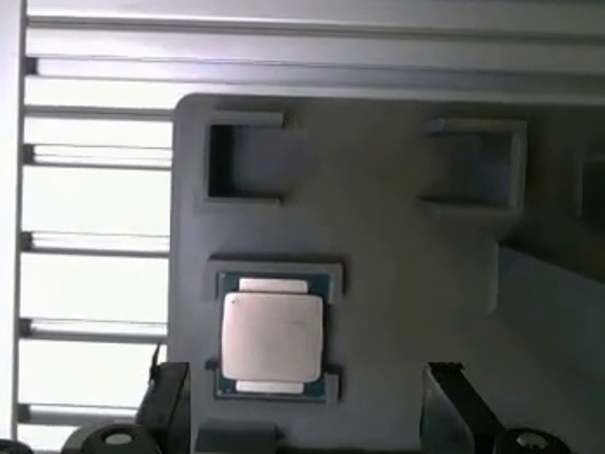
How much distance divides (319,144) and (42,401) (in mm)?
172

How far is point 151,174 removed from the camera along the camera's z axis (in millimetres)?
303

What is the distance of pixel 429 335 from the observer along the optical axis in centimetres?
31.1

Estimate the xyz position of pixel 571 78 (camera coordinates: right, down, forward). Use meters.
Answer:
(0.119, -0.066, 0.308)

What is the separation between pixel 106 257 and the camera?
30.6 cm

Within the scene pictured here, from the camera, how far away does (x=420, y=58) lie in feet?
1.00

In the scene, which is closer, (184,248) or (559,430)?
(184,248)

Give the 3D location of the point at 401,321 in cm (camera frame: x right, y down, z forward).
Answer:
(4.3, 4.1, 30.9)

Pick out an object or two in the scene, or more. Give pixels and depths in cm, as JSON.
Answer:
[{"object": "cpu", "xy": [274, 337], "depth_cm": 29.1}, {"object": "plate", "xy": [392, 274], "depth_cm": 30.6}]

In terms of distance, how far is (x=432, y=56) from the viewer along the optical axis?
304 millimetres

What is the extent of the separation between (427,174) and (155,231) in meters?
0.12

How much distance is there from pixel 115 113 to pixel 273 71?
0.240 ft

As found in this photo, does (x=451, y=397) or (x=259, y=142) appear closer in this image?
(x=451, y=397)

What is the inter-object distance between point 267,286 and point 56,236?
10.0 cm

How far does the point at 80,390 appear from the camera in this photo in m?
0.31

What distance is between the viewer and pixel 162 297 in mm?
309

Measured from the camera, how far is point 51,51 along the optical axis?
295 mm

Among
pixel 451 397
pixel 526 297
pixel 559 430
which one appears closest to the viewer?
pixel 451 397
